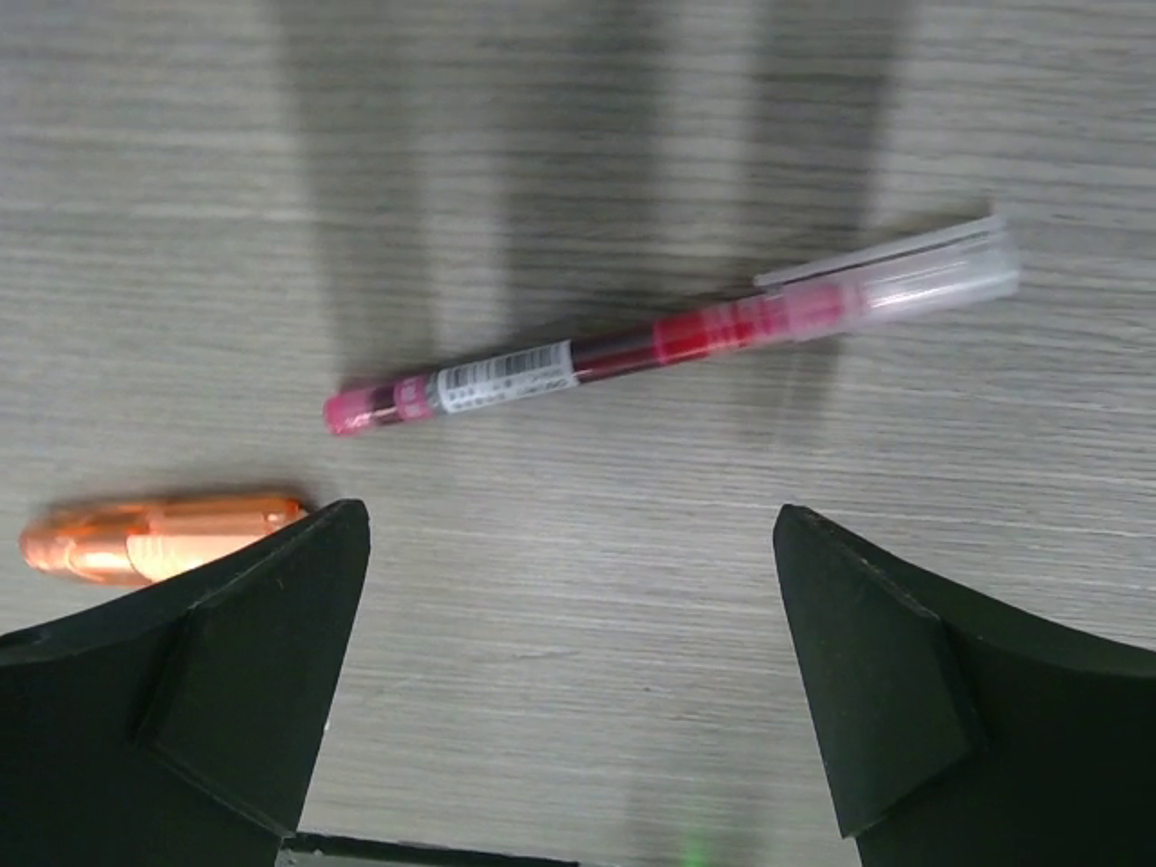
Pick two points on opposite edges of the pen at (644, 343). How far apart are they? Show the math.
Actual span ≈ 14.3 cm
Edges: (328, 423), (1013, 252)
Span in pixels = √((1013 − 328)² + (423 − 252)²) = 706 px
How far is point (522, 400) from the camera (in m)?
0.161
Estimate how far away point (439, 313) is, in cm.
14.9
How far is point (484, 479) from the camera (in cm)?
17.7
